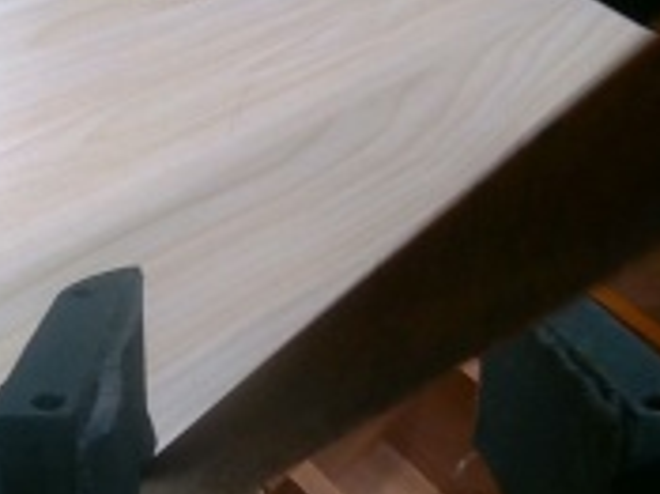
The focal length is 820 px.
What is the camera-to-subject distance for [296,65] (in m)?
0.415

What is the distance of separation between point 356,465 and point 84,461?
0.197 m

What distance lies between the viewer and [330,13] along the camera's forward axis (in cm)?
46.5

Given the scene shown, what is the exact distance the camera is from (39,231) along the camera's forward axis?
0.288m

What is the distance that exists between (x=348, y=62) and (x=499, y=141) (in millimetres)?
87

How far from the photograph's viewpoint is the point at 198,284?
29.3 centimetres

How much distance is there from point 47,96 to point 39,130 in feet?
0.078

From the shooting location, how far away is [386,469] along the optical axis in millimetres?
263

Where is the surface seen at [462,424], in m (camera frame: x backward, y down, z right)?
(-0.253, 0.054, 0.039)

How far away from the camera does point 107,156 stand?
0.327 meters

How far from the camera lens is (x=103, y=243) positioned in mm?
294

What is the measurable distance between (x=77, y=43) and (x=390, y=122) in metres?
0.153

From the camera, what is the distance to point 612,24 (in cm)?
56.1

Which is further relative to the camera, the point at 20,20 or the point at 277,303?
the point at 20,20

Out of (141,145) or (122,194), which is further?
(141,145)

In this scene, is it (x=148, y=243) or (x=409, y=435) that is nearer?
(x=409, y=435)

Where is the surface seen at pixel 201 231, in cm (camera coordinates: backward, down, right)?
(-31.2, -0.6, -5.0)

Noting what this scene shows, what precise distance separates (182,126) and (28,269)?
10.8cm

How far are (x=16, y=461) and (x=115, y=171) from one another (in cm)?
26.4

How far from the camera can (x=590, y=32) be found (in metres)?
0.544

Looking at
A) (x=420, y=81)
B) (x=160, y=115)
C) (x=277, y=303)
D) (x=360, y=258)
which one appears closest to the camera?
(x=277, y=303)

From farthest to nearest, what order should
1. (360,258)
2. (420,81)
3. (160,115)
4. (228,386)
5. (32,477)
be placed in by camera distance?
(420,81) → (160,115) → (360,258) → (228,386) → (32,477)

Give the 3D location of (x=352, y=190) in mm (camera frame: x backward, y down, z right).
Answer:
(-358, -24, 9)
